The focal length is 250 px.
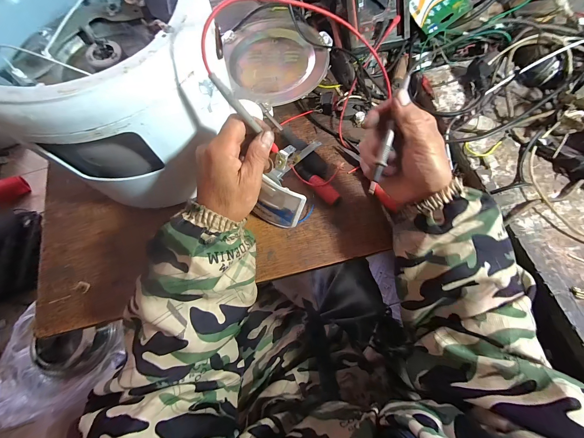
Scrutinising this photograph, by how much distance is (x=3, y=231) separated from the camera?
41.59 inches

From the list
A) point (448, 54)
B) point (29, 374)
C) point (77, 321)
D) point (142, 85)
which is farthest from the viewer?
point (29, 374)

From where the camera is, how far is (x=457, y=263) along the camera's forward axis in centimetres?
28.4

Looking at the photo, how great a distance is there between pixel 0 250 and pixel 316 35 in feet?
4.950

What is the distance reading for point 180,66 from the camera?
0.759 ft

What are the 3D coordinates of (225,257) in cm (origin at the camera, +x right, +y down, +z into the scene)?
(-7.1, 4.1, 26.5)

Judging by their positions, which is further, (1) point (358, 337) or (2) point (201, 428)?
(1) point (358, 337)

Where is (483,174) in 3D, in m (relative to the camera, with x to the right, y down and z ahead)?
(0.292, -0.067, 0.377)

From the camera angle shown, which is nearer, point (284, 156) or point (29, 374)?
point (284, 156)

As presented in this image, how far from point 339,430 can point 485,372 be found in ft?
0.595

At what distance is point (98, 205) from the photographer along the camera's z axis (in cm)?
37.8

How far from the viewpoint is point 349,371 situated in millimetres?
472

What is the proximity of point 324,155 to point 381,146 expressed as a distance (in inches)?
6.47

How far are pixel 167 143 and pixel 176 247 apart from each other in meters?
0.117

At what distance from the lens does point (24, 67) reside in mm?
272

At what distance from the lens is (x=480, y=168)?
38.0cm

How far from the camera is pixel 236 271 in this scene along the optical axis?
0.292m

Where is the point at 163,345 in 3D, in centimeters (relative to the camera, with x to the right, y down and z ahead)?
(-14.1, 14.0, 27.2)

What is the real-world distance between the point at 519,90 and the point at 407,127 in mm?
367

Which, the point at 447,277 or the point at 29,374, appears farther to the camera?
the point at 29,374

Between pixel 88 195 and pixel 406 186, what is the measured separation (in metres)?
0.452

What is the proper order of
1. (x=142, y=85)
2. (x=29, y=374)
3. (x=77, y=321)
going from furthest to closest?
(x=29, y=374)
(x=77, y=321)
(x=142, y=85)

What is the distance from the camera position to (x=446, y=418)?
0.281m
